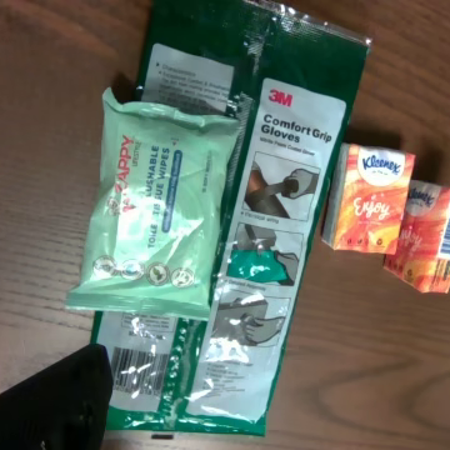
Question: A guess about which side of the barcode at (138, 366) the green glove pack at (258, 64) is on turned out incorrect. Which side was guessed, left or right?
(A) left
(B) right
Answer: (A) left

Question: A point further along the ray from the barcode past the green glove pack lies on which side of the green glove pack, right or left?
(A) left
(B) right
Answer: (B) right

